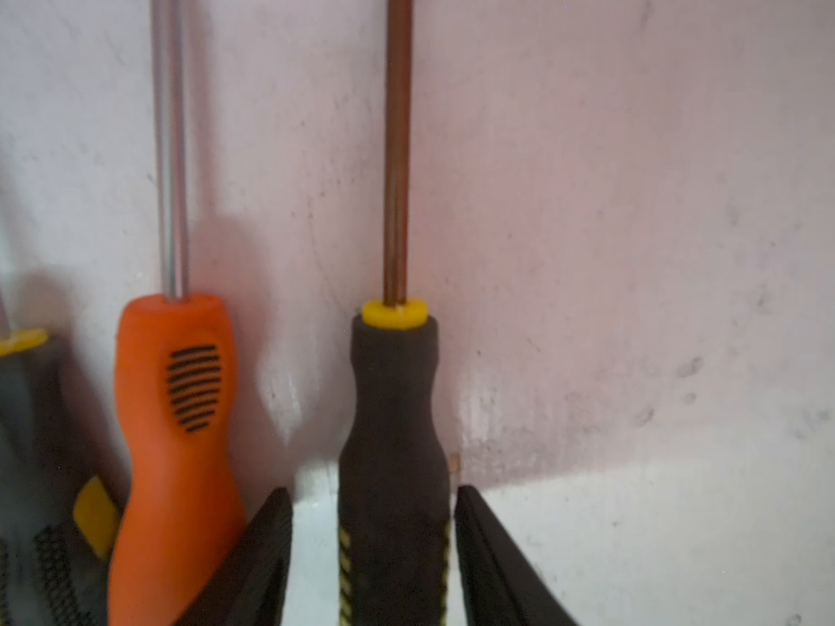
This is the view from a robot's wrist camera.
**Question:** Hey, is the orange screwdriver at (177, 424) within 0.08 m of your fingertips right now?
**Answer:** yep

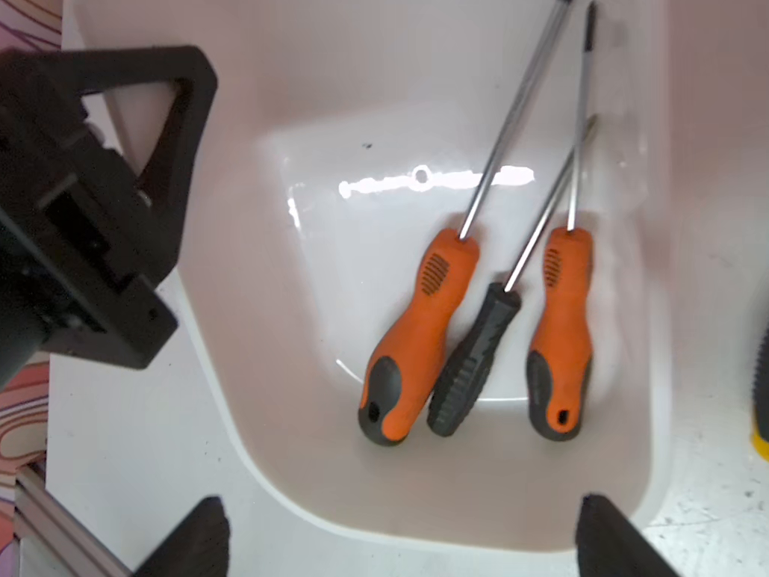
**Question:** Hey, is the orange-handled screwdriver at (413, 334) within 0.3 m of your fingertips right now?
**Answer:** yep

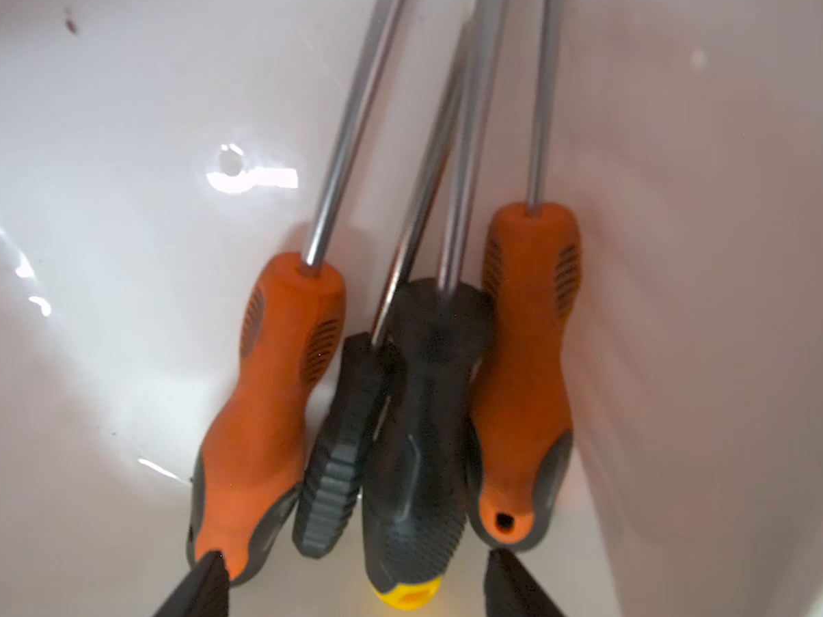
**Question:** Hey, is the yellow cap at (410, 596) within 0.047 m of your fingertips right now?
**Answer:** yep

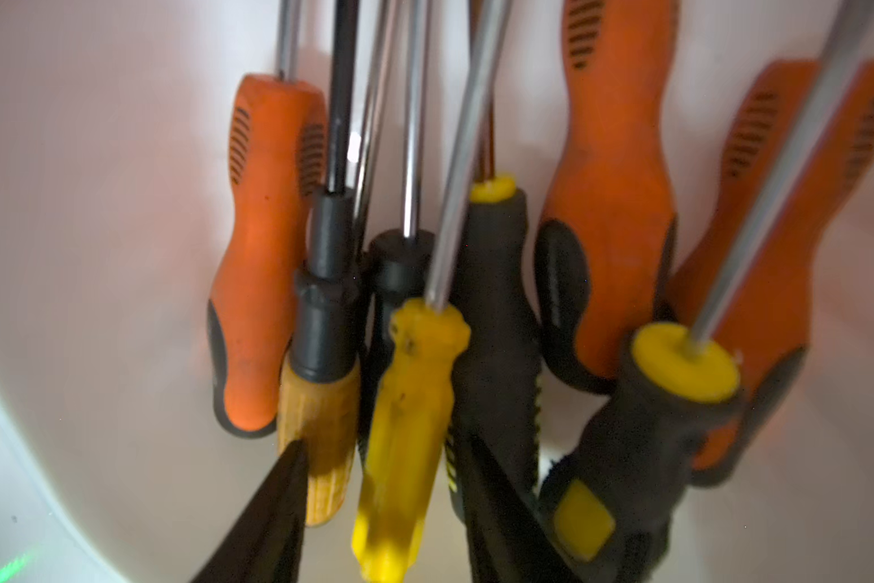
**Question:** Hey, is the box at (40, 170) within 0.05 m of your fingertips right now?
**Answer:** nope

